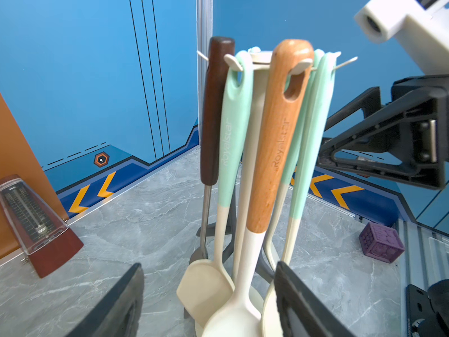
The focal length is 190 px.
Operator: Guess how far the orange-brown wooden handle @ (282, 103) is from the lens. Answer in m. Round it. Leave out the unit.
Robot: 0.11
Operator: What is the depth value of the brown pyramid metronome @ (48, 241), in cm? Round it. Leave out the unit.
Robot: 40
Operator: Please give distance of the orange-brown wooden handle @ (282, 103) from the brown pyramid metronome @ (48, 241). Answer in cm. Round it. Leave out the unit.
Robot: 52
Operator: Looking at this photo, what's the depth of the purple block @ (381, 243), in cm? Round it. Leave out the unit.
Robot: 43
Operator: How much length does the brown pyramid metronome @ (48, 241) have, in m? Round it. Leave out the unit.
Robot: 0.21
